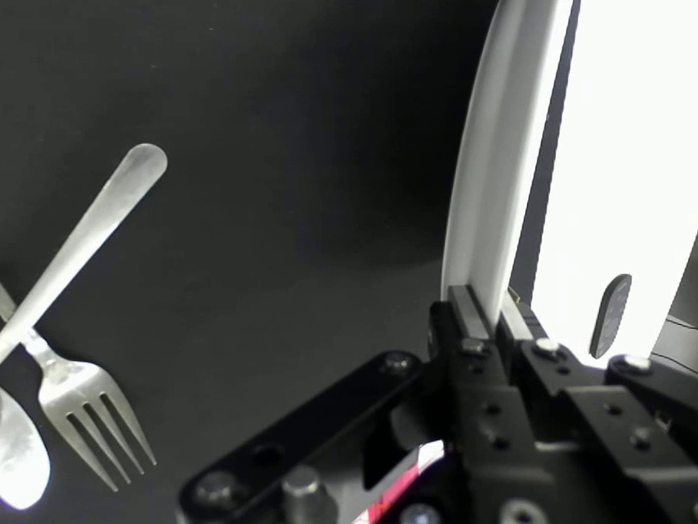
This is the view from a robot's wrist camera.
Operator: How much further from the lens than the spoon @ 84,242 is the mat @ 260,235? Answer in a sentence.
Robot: The mat @ 260,235 is farther by 5.7 centimetres.
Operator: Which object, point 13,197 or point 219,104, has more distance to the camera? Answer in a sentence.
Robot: The farther one is point 219,104.
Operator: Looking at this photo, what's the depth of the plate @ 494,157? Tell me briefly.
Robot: Roughly 15.9 centimetres.
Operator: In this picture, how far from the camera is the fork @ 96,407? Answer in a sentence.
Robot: The fork @ 96,407 sits about 21.9 centimetres away.
